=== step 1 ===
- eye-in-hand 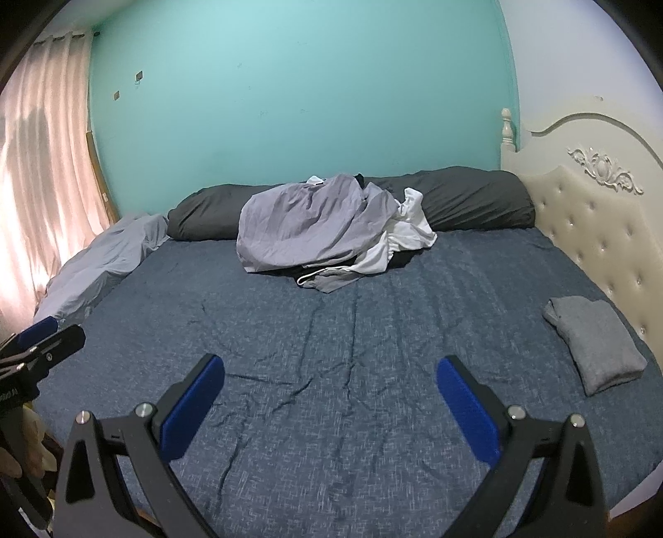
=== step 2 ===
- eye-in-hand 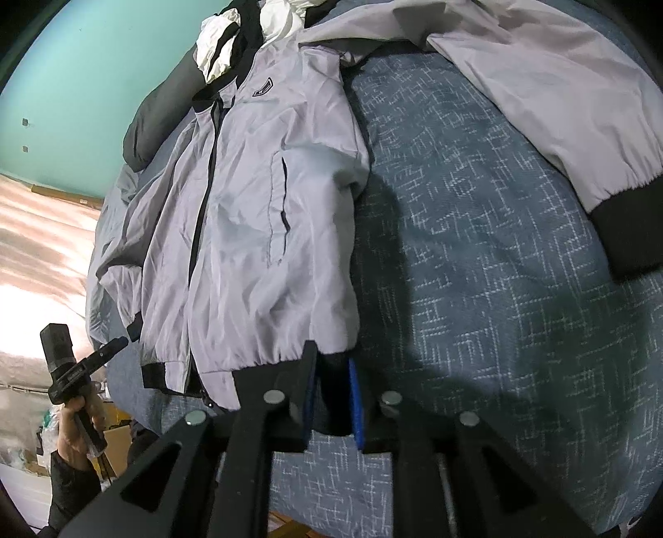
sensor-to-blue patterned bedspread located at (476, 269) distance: 4.4 in.
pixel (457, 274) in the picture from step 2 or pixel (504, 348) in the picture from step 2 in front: Pixel (504, 348) in the picture from step 2.
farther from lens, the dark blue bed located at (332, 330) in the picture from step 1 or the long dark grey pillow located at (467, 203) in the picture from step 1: The long dark grey pillow.
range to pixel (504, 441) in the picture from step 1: 2.2 in.
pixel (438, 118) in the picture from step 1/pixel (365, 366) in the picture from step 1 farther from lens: Pixel (438, 118) in the picture from step 1.
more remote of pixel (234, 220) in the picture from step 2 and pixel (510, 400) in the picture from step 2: Pixel (234, 220) in the picture from step 2.
